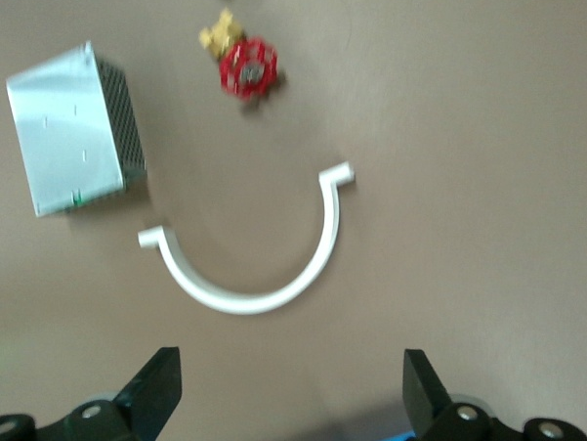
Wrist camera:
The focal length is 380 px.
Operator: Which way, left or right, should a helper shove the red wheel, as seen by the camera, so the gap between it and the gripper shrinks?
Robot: Right
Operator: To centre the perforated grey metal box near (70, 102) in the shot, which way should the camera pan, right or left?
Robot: Left
